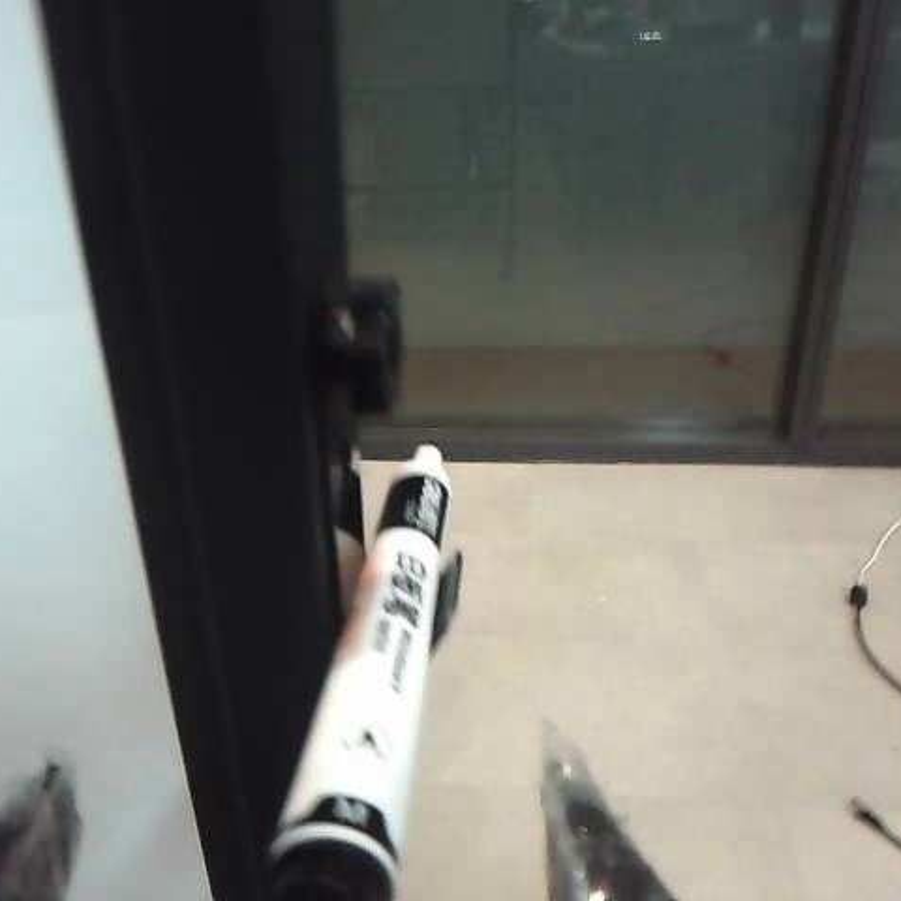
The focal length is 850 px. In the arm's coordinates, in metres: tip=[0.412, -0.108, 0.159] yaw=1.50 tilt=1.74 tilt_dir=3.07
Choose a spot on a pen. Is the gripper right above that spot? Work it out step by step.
Pen: pixel (374, 686)
Spot straight below the gripper: (312, 846)
Gap right in the picture ≈ 0.006 m
Gap up in the picture ≈ 0.028 m
Picture right, in the arm's axes = (cos(yaw), sin(yaw)) = (cos(1.50), sin(1.50)) = (0.071, 0.997)
Picture up, in the arm's axes = (-sin(yaw), cos(yaw)) = (-0.997, 0.071)
Move = gap right × picture right + gap up × picture up = 0.006 × (0.071, 0.997) + 0.028 × (-0.997, 0.071) = (-0.027, 0.008) m
Target = tip + move = (0.412, -0.108) + (-0.027, 0.008) = (0.385, -0.100) m
Distance to move = √((-0.027)² + 0.008²) = 0.028 m
Lined up (within 0.02 m)? 0.028 ≥ 0.02, so no
